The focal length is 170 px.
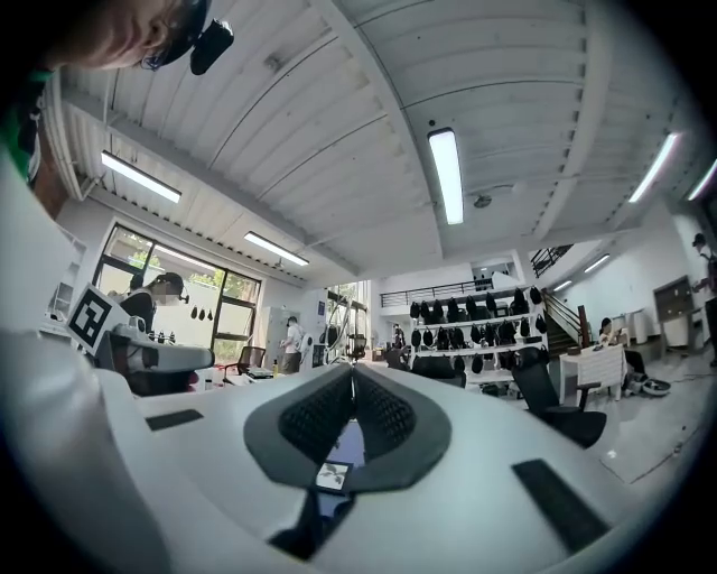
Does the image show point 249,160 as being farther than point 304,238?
No

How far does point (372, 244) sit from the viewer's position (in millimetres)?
3065

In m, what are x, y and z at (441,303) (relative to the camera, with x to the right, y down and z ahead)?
(1.329, 0.316, 2.440)

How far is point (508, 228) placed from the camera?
2.25 m

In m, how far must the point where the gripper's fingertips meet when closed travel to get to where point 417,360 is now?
1.49

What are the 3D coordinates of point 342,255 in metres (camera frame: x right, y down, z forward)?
(-0.281, -0.572, 3.439)

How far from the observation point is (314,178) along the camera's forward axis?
5.654 feet

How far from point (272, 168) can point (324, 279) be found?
3.25m

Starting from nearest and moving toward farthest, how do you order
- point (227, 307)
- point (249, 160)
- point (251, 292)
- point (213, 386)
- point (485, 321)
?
point (249, 160), point (485, 321), point (213, 386), point (227, 307), point (251, 292)

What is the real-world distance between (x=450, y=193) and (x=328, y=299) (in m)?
4.65

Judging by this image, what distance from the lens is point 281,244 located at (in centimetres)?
313.2

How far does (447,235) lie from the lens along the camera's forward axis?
104.63 inches

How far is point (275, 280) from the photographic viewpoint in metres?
4.31

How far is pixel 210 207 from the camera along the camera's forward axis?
6.536 feet

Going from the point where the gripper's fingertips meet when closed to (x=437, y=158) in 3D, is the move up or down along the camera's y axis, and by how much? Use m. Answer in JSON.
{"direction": "up", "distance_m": 1.039}

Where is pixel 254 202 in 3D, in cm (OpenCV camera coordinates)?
(-134.7, -107.4, 194.2)

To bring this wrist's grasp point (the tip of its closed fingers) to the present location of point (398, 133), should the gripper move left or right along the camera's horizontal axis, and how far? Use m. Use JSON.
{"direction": "right", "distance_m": 0.357}

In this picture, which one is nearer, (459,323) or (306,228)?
(459,323)

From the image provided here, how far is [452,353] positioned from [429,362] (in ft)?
3.96

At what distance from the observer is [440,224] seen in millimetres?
2402

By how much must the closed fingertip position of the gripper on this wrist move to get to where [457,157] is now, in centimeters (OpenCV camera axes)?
(80.9, -104.2, 93.0)

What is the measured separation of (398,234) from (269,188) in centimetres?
203.5

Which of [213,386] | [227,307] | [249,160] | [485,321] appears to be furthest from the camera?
[227,307]

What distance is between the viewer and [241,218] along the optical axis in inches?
90.78

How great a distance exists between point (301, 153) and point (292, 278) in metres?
3.65

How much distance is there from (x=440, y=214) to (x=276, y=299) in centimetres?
416.0
